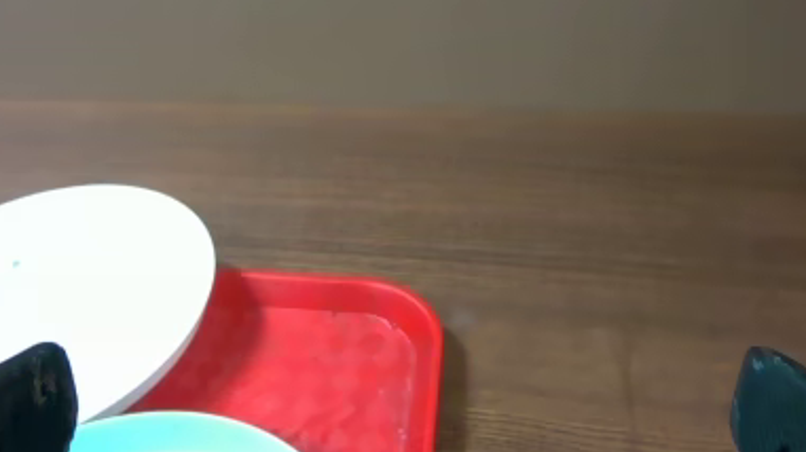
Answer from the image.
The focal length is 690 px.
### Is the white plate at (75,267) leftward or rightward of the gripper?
Should be left.

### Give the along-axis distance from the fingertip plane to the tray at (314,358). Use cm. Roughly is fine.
About 20 centimeters.

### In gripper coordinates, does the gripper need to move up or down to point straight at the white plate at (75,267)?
You'd move down.

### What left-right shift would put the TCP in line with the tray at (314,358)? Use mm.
47 millimeters left, roughly.

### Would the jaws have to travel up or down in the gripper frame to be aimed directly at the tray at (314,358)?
Go down.

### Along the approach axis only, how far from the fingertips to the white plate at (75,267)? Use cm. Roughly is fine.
26 centimeters in the pointing direction.

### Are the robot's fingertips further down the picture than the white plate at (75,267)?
Yes.

